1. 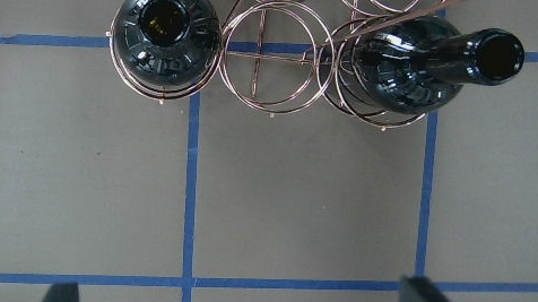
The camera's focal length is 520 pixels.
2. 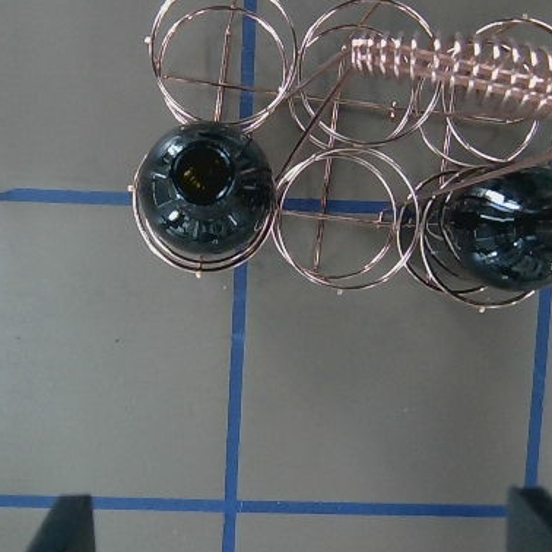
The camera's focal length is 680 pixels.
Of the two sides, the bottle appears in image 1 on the left.
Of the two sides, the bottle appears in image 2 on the right.
